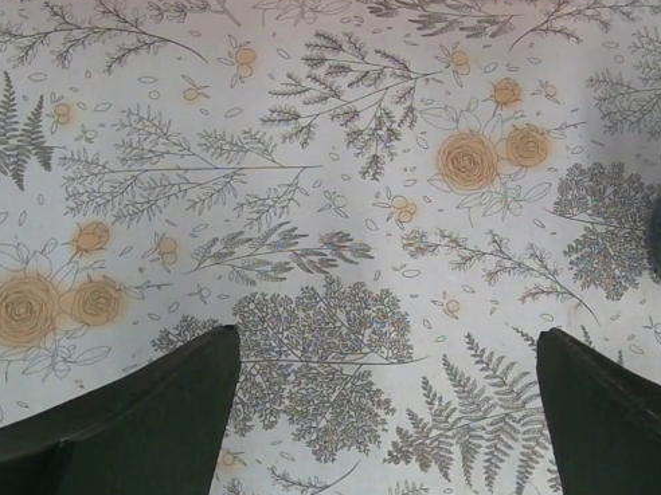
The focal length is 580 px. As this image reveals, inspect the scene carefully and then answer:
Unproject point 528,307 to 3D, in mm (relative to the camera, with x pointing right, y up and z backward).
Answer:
(122, -37, -343)

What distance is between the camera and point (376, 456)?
32.9 centimetres

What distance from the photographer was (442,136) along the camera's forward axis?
0.37m

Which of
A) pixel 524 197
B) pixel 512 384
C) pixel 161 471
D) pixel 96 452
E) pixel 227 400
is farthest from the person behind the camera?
pixel 524 197

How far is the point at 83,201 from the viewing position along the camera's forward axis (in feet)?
1.20

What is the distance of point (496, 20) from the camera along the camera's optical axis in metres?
0.38

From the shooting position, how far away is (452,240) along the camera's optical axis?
0.35 metres

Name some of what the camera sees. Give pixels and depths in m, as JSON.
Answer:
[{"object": "flowered tablecloth", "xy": [227, 141], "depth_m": 0.371}]

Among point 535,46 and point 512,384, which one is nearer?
point 512,384

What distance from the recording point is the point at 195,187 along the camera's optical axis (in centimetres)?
36.6

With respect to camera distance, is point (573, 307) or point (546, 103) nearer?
point (573, 307)

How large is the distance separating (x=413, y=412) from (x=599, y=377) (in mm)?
243

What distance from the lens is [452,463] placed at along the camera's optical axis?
1.071ft

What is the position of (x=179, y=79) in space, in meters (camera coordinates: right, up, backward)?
(-0.094, 0.106, -0.381)

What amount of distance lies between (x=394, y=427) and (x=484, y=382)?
0.195ft

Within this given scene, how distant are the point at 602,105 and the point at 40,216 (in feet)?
1.18

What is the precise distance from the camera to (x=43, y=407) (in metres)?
0.34

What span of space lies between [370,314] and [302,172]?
0.10 meters
